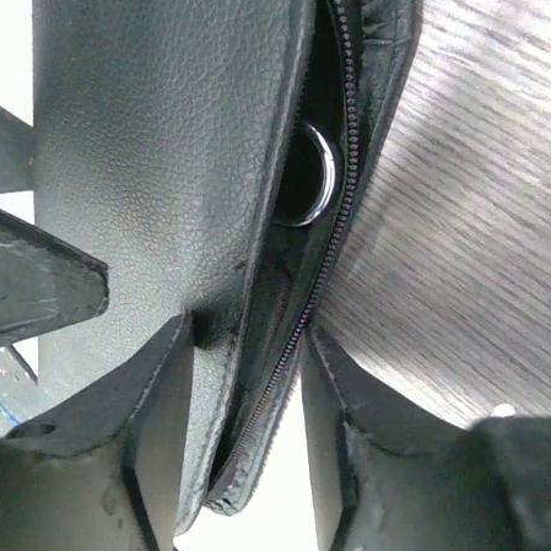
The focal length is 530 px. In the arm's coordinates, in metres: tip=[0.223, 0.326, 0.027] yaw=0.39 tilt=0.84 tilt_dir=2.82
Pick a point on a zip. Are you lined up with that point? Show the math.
Zip: pixel (351, 176)
Where the gripper would land if it went straight down: (251, 332)
Offset right in the image ~ 0.027 m
Offset up in the image ~ 0.047 m
Image right, in the arm's axes = (cos(yaw), sin(yaw)) = (cos(0.39), sin(0.39)) = (0.925, 0.380)
Image up, in the arm's axes = (-sin(yaw), cos(yaw)) = (-0.380, 0.925)
Move = offset right * image right + offset up * image up = 0.027 * (0.925, 0.380) + 0.047 * (-0.380, 0.925) = (0.007, 0.054) m
New position = tip + move = (0.223, 0.326) + (0.007, 0.054) = (0.230, 0.380) m
Distance to move = sqrt(0.007**2 + 0.054**2) = 0.054 m
Lined up (within 0.02 m)? 0.054 >= 0.02, so no
